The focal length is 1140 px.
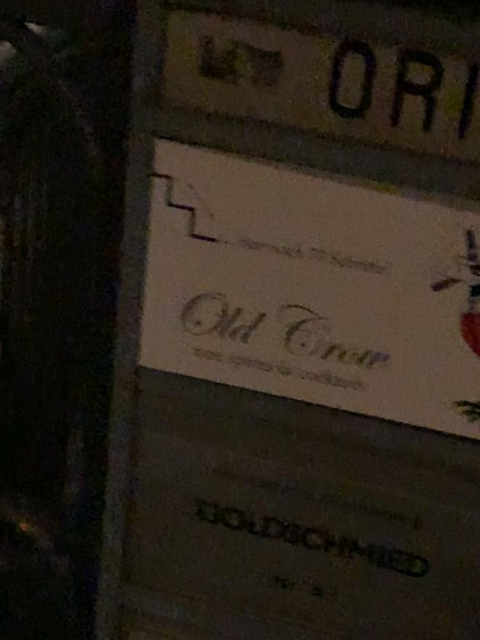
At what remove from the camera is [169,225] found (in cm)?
87

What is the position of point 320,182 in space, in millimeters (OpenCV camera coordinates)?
(58, -98, 825)

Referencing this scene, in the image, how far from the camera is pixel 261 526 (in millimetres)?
935

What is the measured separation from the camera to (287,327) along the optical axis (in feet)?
2.83

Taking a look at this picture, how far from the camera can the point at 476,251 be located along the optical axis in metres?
0.80

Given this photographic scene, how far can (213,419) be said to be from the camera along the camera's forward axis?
91cm

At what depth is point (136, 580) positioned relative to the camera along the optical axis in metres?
1.00

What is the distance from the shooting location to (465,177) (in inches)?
31.0

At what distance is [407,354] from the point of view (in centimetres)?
84

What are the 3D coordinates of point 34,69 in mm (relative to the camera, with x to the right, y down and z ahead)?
(-163, -200, 950)

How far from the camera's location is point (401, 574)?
91 centimetres
